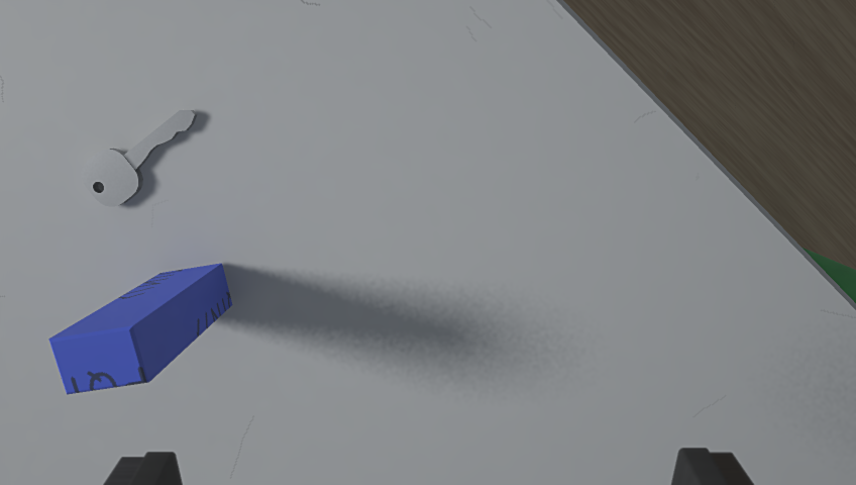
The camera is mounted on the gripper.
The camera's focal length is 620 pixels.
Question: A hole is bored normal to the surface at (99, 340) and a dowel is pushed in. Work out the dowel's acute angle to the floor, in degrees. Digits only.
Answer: 88

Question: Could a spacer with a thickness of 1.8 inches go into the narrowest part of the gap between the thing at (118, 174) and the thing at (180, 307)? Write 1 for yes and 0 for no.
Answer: 0

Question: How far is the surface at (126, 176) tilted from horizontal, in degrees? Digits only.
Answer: 0

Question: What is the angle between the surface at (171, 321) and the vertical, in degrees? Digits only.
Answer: 0

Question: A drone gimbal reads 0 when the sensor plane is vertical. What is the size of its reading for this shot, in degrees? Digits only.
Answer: 77

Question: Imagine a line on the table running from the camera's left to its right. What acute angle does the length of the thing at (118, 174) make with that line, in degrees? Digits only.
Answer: 36

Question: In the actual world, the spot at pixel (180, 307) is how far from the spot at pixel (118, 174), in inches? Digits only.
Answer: 2.4

